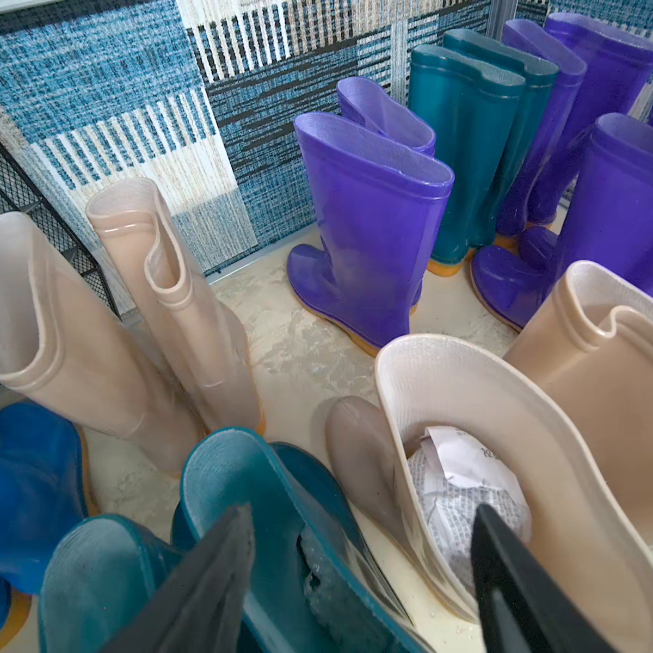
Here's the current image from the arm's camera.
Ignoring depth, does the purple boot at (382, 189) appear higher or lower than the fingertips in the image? higher
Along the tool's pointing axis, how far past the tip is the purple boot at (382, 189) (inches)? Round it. 10 in
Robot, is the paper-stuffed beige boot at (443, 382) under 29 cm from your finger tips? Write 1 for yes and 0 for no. 1
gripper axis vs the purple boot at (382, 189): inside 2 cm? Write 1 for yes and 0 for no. 0
